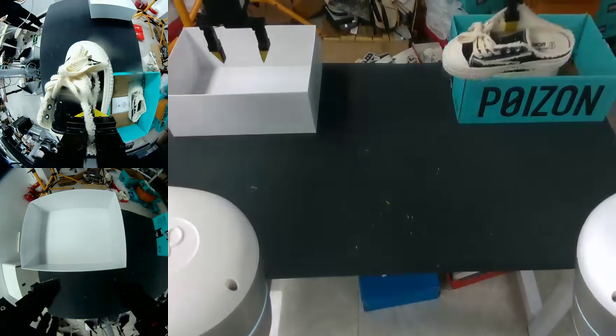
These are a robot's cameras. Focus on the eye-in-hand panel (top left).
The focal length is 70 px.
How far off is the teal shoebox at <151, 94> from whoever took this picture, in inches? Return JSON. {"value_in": 10.8}
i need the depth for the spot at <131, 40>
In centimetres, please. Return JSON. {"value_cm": 34.0}
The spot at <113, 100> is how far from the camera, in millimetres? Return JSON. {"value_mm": 413}
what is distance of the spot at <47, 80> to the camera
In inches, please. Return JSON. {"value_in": 17.7}
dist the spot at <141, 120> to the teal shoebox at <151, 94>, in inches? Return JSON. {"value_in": 8.3}
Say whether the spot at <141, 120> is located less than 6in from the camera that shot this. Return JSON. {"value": false}
